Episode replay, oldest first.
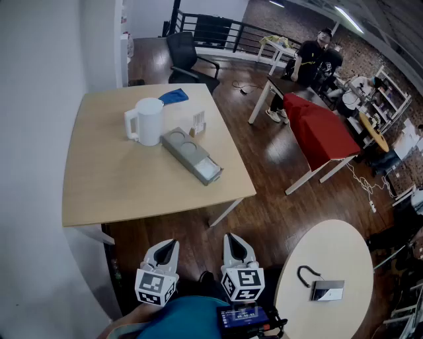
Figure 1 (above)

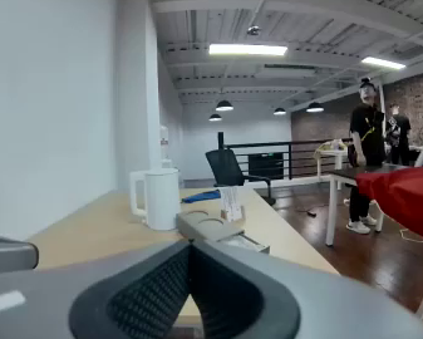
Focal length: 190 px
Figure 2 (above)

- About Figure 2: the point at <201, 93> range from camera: 4.86 metres.
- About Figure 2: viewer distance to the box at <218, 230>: 0.55 metres.
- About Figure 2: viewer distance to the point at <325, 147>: 3.76 metres.
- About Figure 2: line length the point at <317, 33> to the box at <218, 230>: 3.93 metres.
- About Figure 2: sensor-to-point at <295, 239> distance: 0.60 metres.
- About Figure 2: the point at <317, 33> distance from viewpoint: 2.73 metres.
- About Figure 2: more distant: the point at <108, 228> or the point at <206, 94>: The point at <206, 94>.
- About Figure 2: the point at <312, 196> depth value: 3.22 metres.
